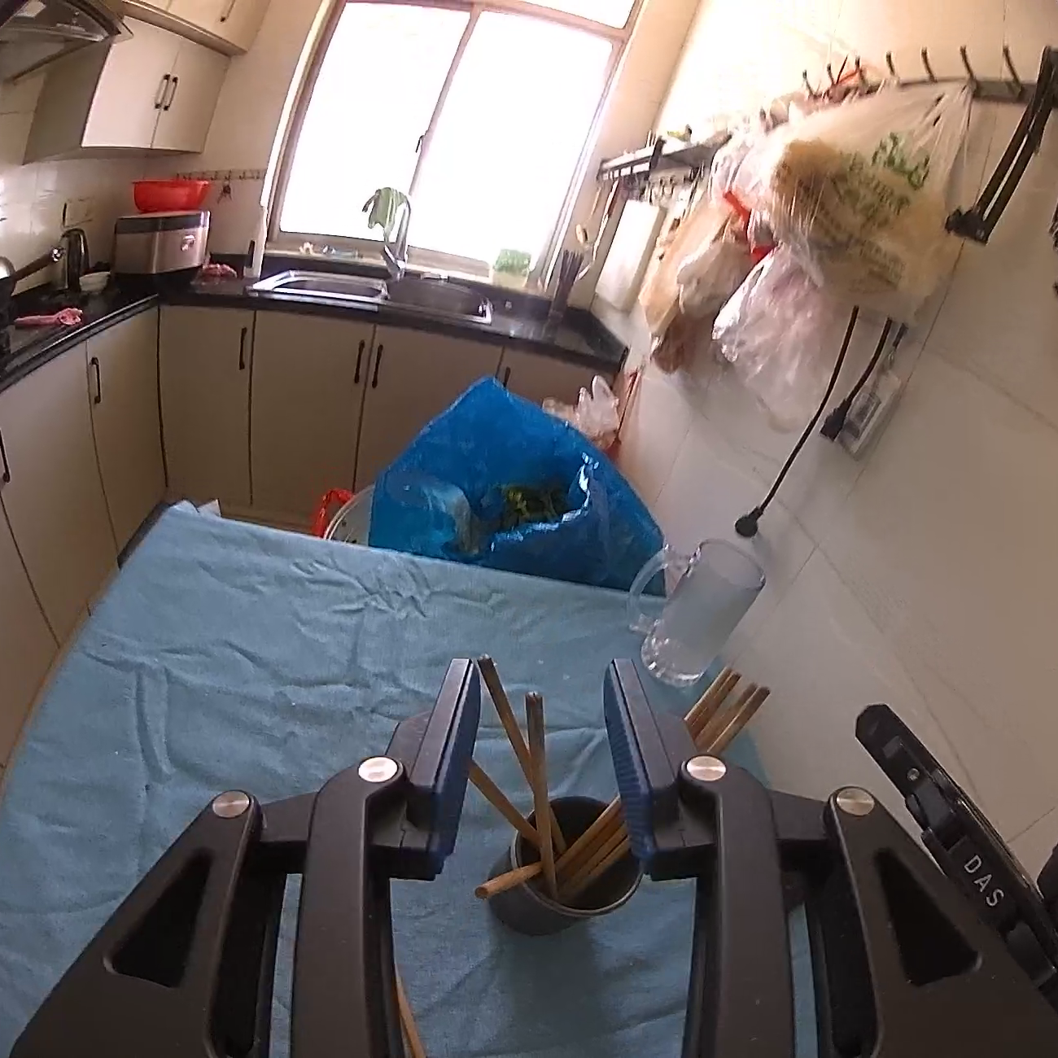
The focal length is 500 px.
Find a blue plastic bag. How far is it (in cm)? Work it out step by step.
Location: (499, 505)
Edges: (396, 457), (641, 500)
Span in pixels = √((641 - 396)² + (500 - 457)²) = 249 px
Actual span ≈ 40.4 cm
Depth = focal length × actual span / span in pixels = 500 × 40.4 / 249 = 81.1 cm
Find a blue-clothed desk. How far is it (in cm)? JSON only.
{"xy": [221, 651], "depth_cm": 38.4}
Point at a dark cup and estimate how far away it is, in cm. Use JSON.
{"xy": [576, 867], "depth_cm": 27.4}
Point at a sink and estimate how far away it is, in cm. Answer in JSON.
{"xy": [378, 285], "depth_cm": 144.7}
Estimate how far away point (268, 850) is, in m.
0.062
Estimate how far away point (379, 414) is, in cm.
139.0
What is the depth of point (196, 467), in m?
1.390
